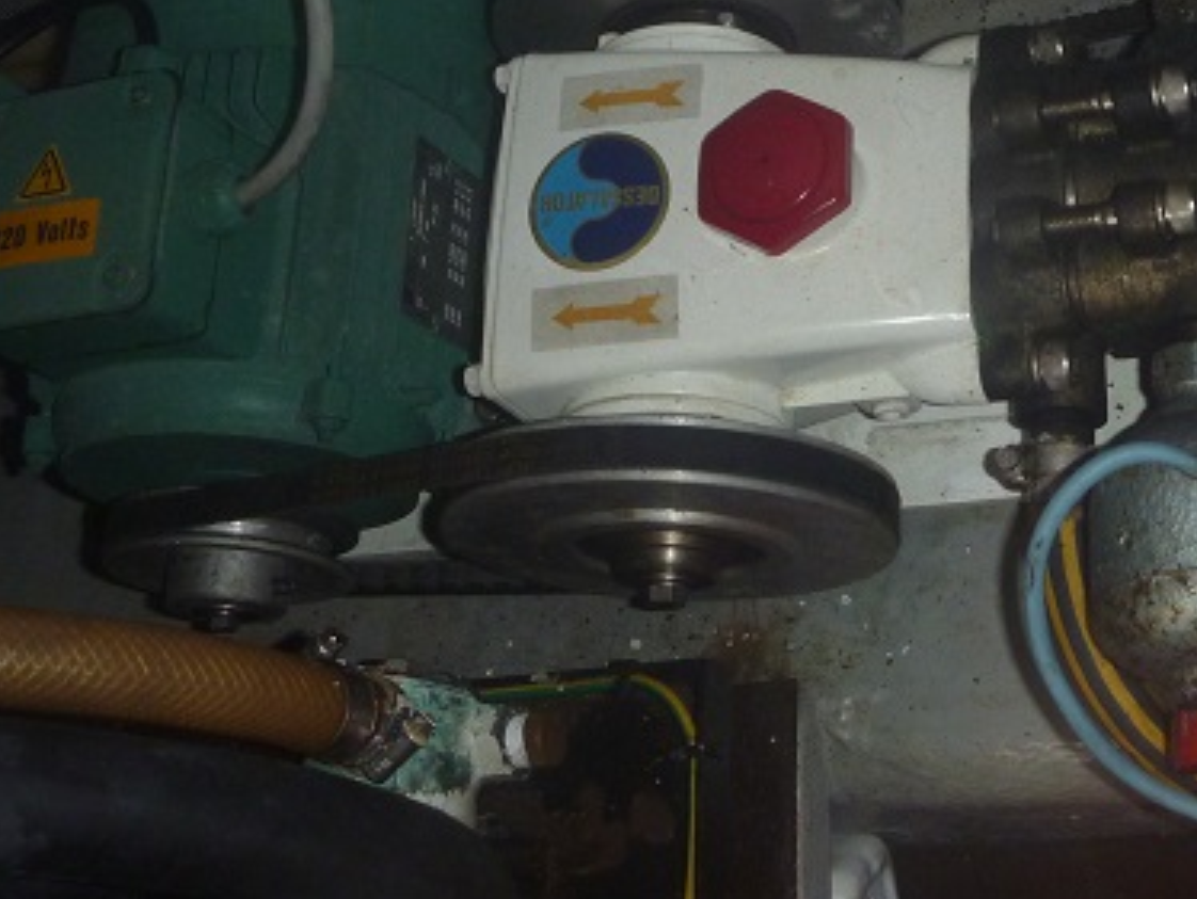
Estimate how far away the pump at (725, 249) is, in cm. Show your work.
Opposite edges: (488, 225), (972, 225)
Physical size ≈ 15.9 cm
Apparent size = 972 − 488 = 484 px
Focal length ≈ 2070 px
Distance from the camera = focal length × physical size / apparent size = 2070 × 15.9 / 484 = 68.0 cm
